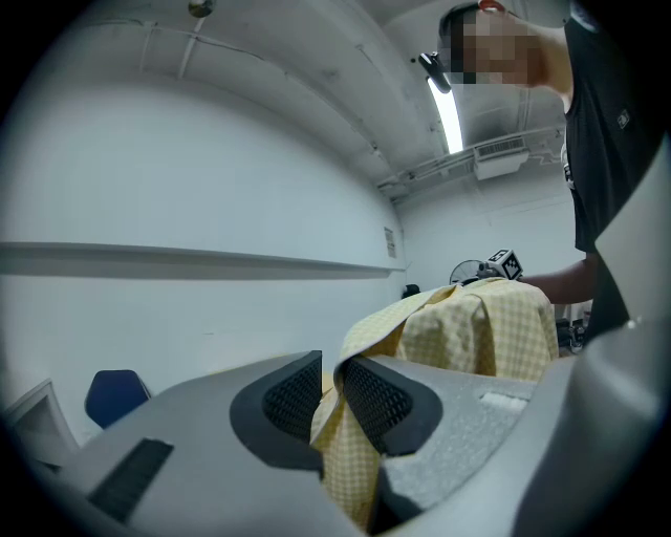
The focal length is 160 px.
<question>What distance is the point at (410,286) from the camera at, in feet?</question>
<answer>approximately 10 ft</answer>
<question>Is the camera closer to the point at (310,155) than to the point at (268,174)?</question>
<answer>no</answer>
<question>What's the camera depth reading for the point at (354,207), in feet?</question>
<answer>approximately 7 ft</answer>
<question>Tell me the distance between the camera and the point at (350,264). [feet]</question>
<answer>approximately 6 ft</answer>
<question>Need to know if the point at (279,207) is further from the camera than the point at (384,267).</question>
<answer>no</answer>
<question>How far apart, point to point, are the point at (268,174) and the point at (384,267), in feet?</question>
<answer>approximately 7 ft</answer>
